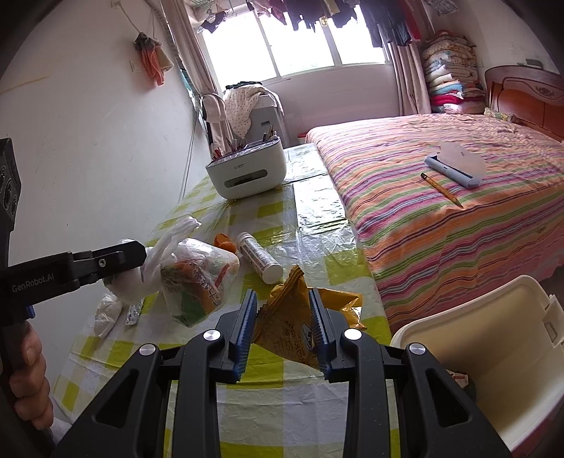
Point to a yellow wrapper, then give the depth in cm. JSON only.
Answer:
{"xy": [282, 327], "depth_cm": 11.4}

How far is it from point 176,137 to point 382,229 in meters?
1.326

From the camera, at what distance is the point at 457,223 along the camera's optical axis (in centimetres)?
26.1

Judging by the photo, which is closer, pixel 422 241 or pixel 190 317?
pixel 190 317

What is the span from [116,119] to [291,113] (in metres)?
2.158

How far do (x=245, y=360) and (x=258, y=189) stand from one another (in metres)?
0.493

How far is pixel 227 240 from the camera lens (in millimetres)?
357

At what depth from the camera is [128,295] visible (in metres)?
0.129

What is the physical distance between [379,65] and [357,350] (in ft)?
10.260

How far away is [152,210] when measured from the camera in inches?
34.74

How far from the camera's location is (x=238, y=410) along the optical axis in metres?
0.145

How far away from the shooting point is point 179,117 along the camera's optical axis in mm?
1194

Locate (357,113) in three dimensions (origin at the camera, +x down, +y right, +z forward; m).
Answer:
(-1.591, 0.946, 2.280)

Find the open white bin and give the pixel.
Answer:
(469, 338)

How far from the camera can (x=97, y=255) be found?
0.100m

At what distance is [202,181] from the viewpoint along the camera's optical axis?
95.9 centimetres

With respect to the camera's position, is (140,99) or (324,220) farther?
(140,99)

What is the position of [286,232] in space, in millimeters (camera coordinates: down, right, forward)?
(-13, 7, 368)

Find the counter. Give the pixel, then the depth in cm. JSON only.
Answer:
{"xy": [303, 218], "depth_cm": 39.0}

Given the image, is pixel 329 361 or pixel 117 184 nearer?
pixel 329 361
